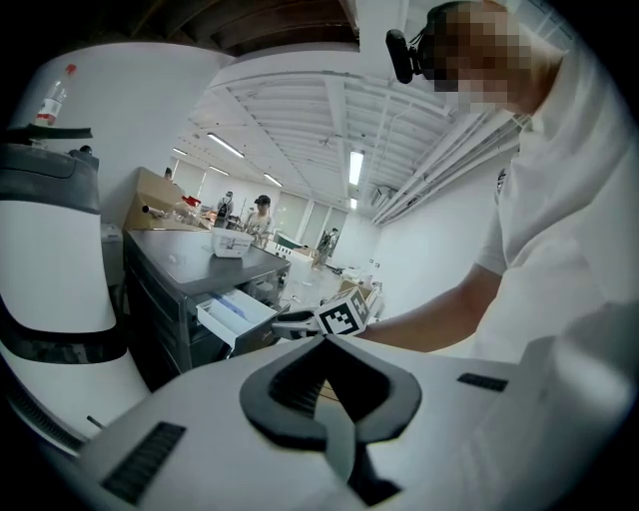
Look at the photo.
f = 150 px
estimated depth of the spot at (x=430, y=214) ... 2.02 m
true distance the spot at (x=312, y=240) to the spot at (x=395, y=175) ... 3.13 m
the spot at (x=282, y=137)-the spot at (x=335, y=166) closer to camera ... the spot at (x=282, y=137)
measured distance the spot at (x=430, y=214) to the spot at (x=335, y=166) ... 2.27 m
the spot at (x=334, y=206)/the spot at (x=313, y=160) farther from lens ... the spot at (x=334, y=206)
